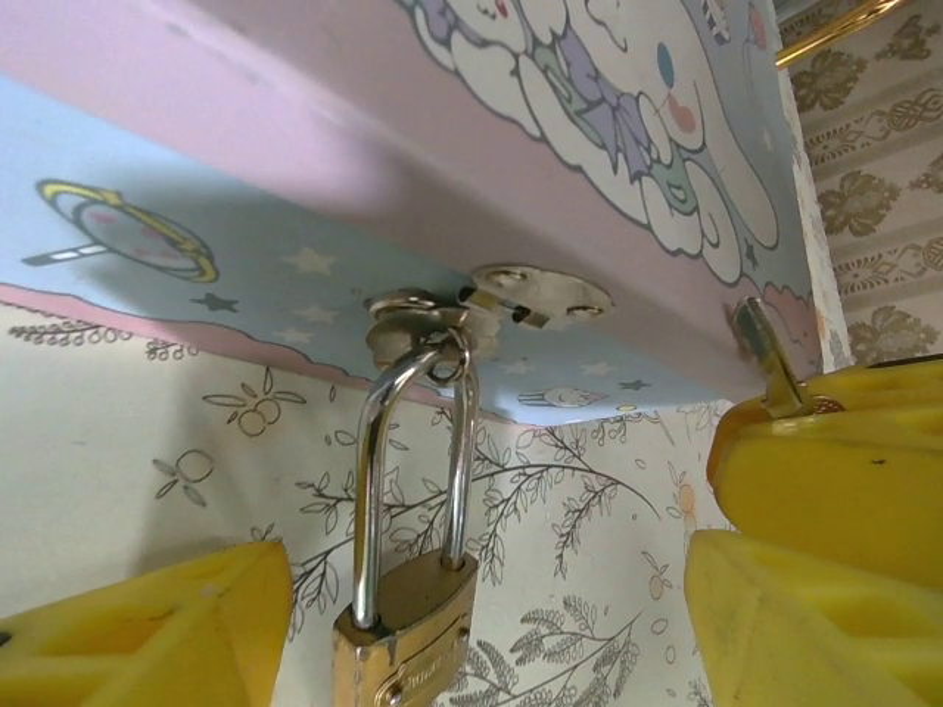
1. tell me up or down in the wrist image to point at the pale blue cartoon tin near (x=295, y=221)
Up.
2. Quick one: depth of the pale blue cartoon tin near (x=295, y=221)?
6.3 centimeters.
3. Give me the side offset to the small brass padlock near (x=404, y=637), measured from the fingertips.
Left by 1.4 centimeters.
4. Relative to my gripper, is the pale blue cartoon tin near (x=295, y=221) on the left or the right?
Left.
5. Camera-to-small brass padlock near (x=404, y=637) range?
9.6 centimeters.
